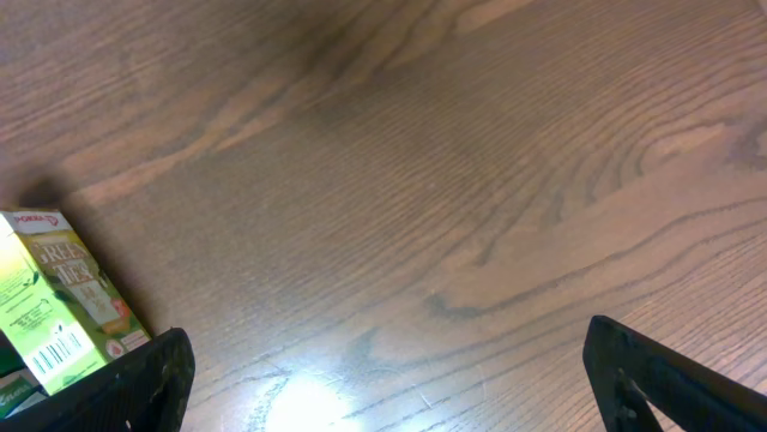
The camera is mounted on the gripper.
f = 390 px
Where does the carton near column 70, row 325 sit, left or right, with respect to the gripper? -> Left.
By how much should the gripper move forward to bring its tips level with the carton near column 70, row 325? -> 4.5 in.
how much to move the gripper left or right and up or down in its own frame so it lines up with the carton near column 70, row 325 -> Left 7.5 in, then down 3.5 in.
